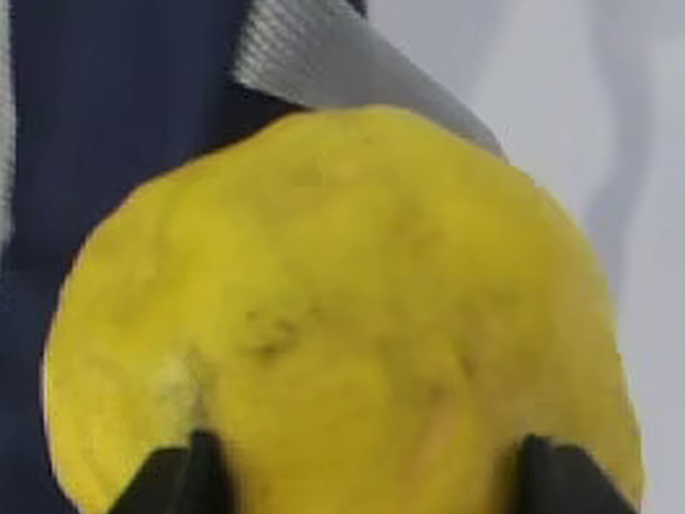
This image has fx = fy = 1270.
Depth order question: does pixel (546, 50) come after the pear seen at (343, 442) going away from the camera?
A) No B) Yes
B) Yes
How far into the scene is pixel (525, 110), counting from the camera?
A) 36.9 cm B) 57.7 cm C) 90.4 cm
A) 36.9 cm
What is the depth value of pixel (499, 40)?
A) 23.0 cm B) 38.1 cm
B) 38.1 cm
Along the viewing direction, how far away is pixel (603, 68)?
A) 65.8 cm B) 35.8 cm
B) 35.8 cm
